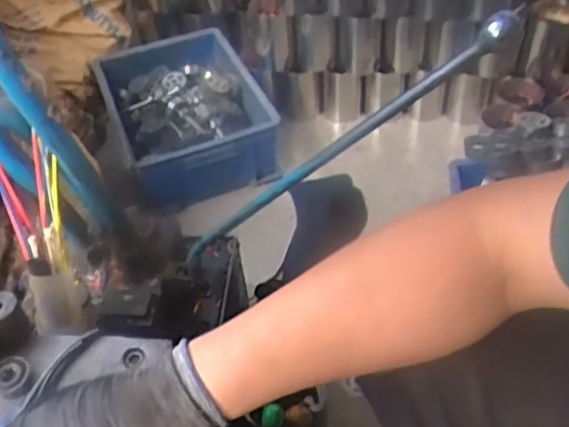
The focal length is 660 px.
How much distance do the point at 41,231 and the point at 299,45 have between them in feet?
2.660

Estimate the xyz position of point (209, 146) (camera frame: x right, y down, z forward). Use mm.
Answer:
(-143, -127, 1243)

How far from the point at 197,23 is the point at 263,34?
18.5 cm

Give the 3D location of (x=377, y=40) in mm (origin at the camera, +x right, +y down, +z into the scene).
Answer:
(186, -347, 1315)

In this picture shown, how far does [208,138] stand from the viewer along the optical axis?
4.304 feet

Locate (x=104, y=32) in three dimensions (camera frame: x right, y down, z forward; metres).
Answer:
(-0.375, -0.377, 1.367)

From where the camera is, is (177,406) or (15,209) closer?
(177,406)

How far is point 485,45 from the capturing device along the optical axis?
476mm

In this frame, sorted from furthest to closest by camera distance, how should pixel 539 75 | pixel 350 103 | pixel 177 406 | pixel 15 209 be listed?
pixel 350 103
pixel 539 75
pixel 15 209
pixel 177 406

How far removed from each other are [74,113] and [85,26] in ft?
0.624

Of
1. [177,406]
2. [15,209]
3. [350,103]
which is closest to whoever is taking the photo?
[177,406]

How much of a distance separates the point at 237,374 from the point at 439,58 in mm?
1043

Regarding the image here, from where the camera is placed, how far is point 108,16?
1402mm

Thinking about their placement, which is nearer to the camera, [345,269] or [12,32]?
[345,269]

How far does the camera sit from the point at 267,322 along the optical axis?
1.503 ft

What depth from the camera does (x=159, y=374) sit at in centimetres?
46.0

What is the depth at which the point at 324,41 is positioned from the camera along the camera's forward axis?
128.5 cm

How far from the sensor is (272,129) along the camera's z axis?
3.978 ft

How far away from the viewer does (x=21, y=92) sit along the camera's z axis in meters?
0.552

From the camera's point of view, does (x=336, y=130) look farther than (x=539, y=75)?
Yes

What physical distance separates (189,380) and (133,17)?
1.121 metres

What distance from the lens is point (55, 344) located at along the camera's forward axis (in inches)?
22.72

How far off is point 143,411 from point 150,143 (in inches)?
37.63
